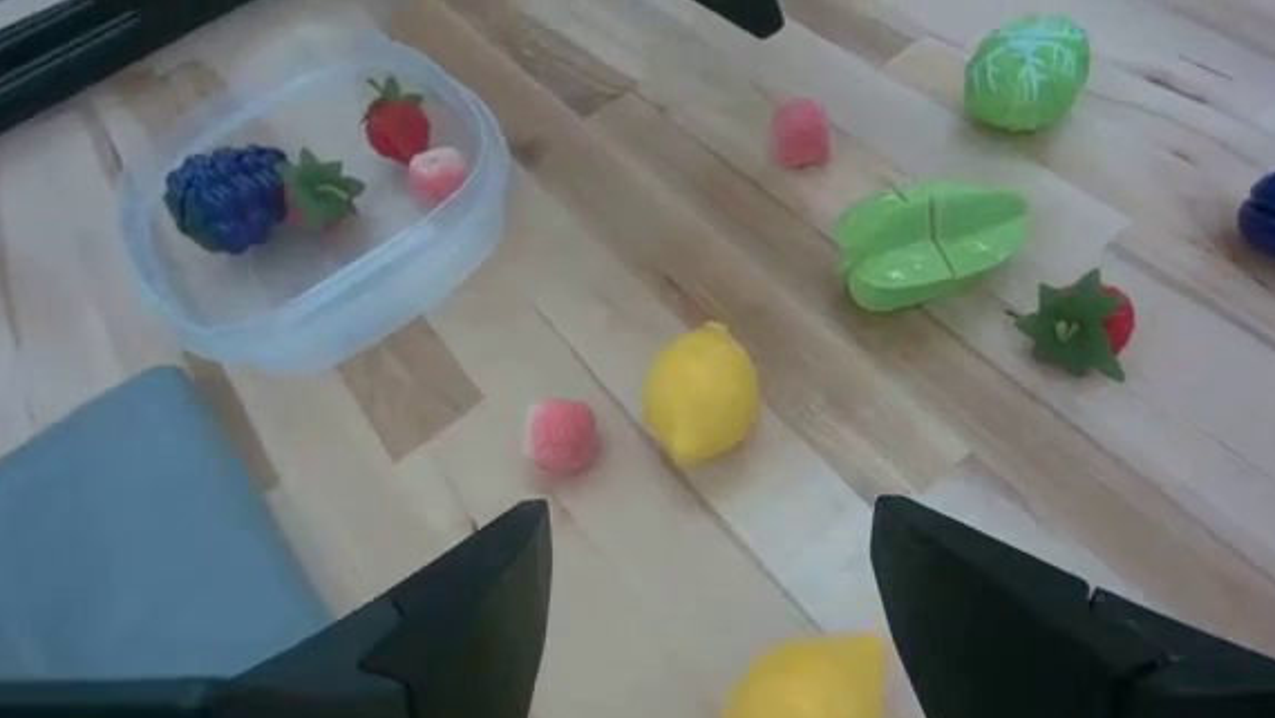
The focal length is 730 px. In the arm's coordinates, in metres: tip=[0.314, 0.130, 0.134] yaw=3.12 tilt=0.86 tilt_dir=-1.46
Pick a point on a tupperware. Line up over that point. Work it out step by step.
Tupperware: at (410, 242)
Going straight down, the gripper lands at: (742, 661)
Offset right in the picture: about -0.131 m
Offset up in the picture: about 0.172 m
Picture right, in the arm's axes = (cos(yaw), sin(yaw)) = (cos(3.12), sin(3.12)) = (-1.000, 0.022)
Picture up, in the arm's axes = (-sin(yaw), cos(yaw)) = (-0.022, -1.000)
Move = offset right * picture right + offset up * picture up = -0.131 * (-1.000, 0.022) + 0.172 * (-0.022, -1.000) = (0.127, -0.175) m
Target = tip + move = (0.314, 0.130) + (0.127, -0.175) = (0.441, -0.045) m
Distance to move = sqrt(0.127^2 + (-0.175)^2) = 0.216 m
Already lined up (within 0.02 m)? 0.216 >= 0.02, so no
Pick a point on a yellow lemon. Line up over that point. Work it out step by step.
Yellow lemon: at (703, 392)
Going straight down, the gripper lands at: (742, 661)
Offset right in the picture: about -0.008 m
Offset up in the picture: about 0.089 m
Picture right, in the arm's axes = (cos(yaw), sin(yaw)) = (cos(3.12), sin(3.12)) = (-1.000, 0.022)
Picture up, in the arm's axes = (-sin(yaw), cos(yaw)) = (-0.022, -1.000)
Move = offset right * picture right + offset up * picture up = -0.008 * (-1.000, 0.022) + 0.089 * (-0.022, -1.000) = (0.006, -0.089) m
Target = tip + move = (0.314, 0.130) + (0.006, -0.089) = (0.320, 0.041) m
Distance to move = sqrt(0.006^2 + (-0.089)^2) = 0.089 m
Already lined up (within 0.02 m)? 0.089 >= 0.02, so no
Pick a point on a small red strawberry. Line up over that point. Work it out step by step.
Small red strawberry: at (397, 119)
Going straight down, the gripper lands at: (742, 661)
Offset right in the picture: about -0.157 m
Offset up in the picture: about 0.261 m
Picture right, in the arm's axes = (cos(yaw), sin(yaw)) = (cos(3.12), sin(3.12)) = (-1.000, 0.022)
Picture up, in the arm's axes = (-sin(yaw), cos(yaw)) = (-0.022, -1.000)
Move = offset right * picture right + offset up * picture up = -0.157 * (-1.000, 0.022) + 0.261 * (-0.022, -1.000) = (0.151, -0.264) m
Target = tip + move = (0.314, 0.130) + (0.151, -0.264) = (0.465, -0.134) m
Distance to move = sqrt(0.151^2 + (-0.264)^2) = 0.304 m
Already lined up (within 0.02 m)? 0.304 >= 0.02, so no
